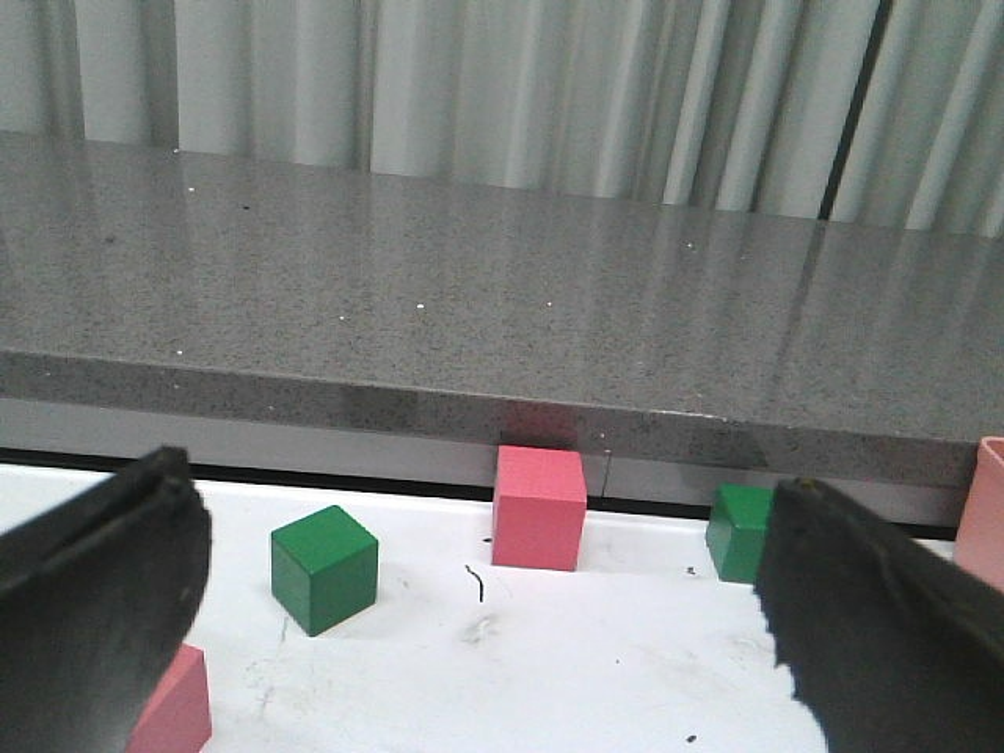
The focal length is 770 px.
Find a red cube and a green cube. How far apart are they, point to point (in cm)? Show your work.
Red cube: at (538, 482), depth ~ 52.2 cm
Green cube: at (322, 552), depth ~ 45.7 cm
Gap in the image plane ~ 13.5 cm
Depth gap = 52.2 - 45.7 = 6.5 cm
Total distance = sqrt(gap in the image plane**2 + depth gap**2) = sqrt(13.5**2 + 6.5**2) = 15.0 cm
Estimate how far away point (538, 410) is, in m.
0.560
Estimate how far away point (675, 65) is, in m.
1.089
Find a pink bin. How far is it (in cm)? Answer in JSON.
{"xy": [981, 529], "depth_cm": 54.6}
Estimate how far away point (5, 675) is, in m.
0.065
